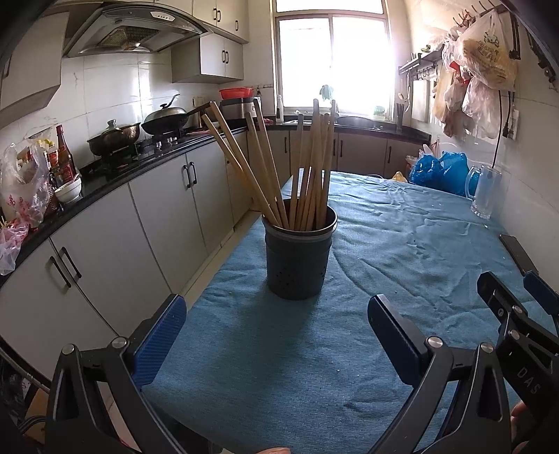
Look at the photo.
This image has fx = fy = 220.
How much is the distance from the surface at (316, 74) to the surface at (203, 262)? (in meters) Answer in JSON.
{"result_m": 1.98}

For this image, is the camera closer to the surface at (316, 74) or not, when compared with the surface at (140, 305)? Answer in JSON.
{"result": false}

In terms of depth, which comes first from the camera: the surface at (452, 235) or the surface at (203, 262)? Answer in JSON.
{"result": "surface at (452, 235)"}

